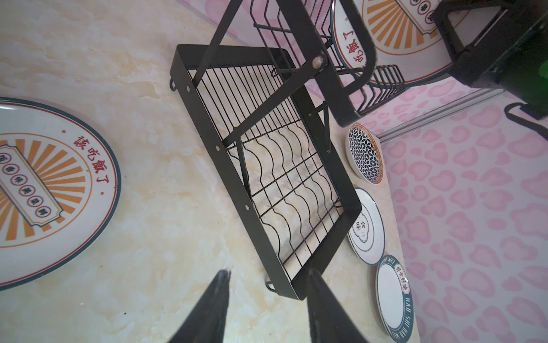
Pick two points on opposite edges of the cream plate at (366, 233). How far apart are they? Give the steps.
Real size ≈ 18.6 cm
Edges: (362, 261), (372, 199)
Size in the image = √((372 − 362)² + (261 − 199)²) = 63 px
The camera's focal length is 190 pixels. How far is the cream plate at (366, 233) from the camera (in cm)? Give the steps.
Depth = focal length × real size ÷ size in the image = 190 × 18.6 ÷ 63 = 56.1 cm
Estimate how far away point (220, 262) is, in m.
0.303
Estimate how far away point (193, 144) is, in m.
0.329
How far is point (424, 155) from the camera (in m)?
0.741
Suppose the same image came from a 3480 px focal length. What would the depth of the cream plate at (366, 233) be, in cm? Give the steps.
Depth = focal length × real size ÷ size in the image = 3480 × 18.6 ÷ 63 = 1027.4 cm
